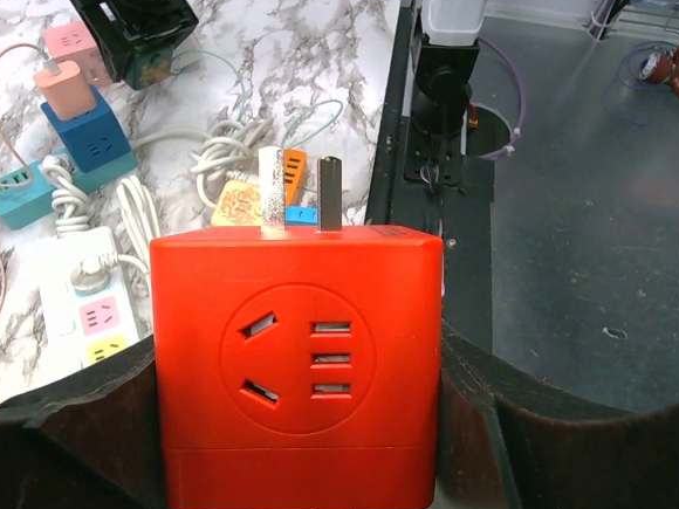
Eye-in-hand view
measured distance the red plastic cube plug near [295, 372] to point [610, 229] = 22.9 inches.
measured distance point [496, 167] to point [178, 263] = 22.5 inches.
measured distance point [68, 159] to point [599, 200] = 25.3 inches.
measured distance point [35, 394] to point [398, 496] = 2.9 inches.
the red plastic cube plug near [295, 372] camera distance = 3.6 inches.
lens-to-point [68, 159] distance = 20.2 inches.
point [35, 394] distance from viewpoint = 3.1 inches.
